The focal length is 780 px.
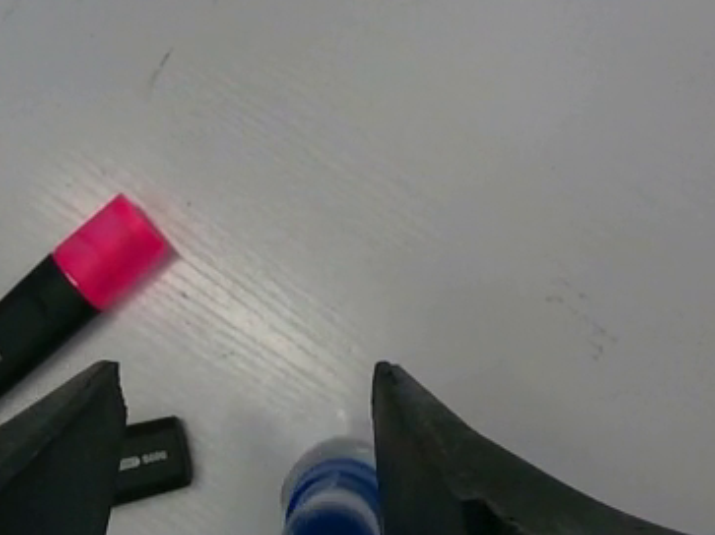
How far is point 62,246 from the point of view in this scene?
0.255 m

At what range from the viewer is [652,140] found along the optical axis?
27.4cm

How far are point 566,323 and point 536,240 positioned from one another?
1.15 inches

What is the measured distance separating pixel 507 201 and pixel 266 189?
0.083 metres

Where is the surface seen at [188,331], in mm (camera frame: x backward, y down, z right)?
(-263, 22, -59)

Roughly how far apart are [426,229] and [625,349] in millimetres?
76

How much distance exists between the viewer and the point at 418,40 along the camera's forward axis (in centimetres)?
28.1

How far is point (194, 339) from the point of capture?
0.862 feet

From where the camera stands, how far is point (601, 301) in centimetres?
26.5

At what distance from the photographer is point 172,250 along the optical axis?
0.268m

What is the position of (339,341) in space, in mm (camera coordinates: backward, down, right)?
(-263, 25, -7)

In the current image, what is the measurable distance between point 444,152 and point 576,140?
45mm

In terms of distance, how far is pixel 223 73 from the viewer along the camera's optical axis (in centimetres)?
27.9

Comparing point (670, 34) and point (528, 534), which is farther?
point (670, 34)

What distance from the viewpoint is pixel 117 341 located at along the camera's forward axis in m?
0.263

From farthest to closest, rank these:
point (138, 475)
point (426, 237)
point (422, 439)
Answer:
point (426, 237), point (138, 475), point (422, 439)

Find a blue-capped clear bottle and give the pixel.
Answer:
(333, 522)

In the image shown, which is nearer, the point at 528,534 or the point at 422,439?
the point at 528,534
